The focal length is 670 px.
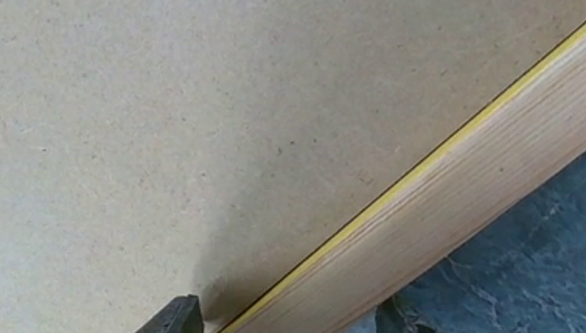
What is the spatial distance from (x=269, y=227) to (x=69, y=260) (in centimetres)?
5.4

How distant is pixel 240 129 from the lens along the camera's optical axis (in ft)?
0.451

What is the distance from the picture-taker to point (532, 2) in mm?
114

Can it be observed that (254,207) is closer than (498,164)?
No

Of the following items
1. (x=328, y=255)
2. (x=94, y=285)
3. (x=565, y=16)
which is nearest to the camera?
(x=565, y=16)

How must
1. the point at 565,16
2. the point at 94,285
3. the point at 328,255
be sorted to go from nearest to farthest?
the point at 565,16 → the point at 328,255 → the point at 94,285

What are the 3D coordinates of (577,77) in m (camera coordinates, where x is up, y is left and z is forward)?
(0.014, -0.046, 0.110)

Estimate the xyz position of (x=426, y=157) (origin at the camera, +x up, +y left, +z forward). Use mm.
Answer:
(1, -25, 128)

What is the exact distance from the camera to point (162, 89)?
0.140m

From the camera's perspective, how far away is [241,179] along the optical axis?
141mm

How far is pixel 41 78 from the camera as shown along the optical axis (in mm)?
148

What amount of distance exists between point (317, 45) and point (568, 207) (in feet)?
0.190

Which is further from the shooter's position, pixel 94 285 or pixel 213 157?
pixel 94 285

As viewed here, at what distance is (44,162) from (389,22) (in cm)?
8.5

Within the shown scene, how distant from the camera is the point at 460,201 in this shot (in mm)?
121

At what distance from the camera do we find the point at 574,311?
136mm

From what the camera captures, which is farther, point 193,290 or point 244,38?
point 193,290

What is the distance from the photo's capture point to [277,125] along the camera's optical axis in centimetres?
13.5

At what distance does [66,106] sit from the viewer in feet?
0.487

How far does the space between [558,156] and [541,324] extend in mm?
44

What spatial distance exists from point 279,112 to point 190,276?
45mm

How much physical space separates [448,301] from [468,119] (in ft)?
0.143

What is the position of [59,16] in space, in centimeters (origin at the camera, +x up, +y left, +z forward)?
(3.1, 4.8, 14.2)
